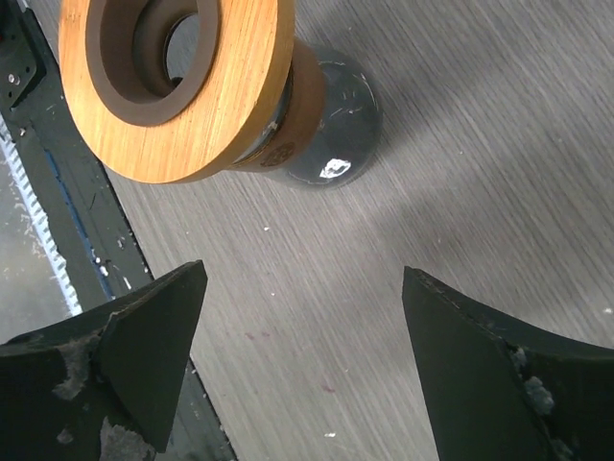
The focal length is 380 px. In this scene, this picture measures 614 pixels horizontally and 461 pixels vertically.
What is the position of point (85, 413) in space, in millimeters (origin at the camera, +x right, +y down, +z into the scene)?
(-43, 36, 72)

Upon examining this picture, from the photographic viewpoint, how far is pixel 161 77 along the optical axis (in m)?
0.139

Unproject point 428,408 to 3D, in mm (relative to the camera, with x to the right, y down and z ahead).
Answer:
(39, 57, 120)

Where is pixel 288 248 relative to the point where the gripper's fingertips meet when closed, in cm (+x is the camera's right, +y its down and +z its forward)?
(-1.2, -0.5, 12.5)

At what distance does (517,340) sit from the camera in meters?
0.077

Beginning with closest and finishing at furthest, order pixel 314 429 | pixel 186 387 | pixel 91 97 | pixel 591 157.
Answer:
pixel 91 97
pixel 591 157
pixel 314 429
pixel 186 387

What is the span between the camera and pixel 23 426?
6.0cm

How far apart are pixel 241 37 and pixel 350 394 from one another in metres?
0.236

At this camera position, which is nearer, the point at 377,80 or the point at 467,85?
the point at 467,85

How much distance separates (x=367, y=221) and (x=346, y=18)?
5.15 inches

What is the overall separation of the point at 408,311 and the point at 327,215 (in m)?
0.124

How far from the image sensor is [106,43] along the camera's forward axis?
13.3cm

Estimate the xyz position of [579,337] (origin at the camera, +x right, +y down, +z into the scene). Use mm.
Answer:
(147, 58, 202)

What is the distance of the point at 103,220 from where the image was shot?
1.177ft

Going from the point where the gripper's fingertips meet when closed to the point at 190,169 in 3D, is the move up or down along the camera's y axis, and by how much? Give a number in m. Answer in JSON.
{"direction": "up", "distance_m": 0.038}

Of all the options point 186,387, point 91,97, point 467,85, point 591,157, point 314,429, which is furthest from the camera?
point 186,387

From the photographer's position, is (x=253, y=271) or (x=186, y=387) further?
(x=186, y=387)

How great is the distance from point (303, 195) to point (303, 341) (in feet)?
0.350

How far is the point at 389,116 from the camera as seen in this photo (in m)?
0.234

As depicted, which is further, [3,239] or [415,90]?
[3,239]

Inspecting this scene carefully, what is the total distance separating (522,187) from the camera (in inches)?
8.14

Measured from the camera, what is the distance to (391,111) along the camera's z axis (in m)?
0.233

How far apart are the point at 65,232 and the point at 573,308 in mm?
434

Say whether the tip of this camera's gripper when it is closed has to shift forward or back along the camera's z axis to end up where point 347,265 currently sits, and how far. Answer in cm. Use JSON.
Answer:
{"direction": "forward", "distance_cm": 10.6}

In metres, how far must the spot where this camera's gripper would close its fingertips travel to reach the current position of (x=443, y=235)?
0.116

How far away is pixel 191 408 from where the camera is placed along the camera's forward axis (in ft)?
1.089

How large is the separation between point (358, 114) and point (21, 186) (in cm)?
38.6
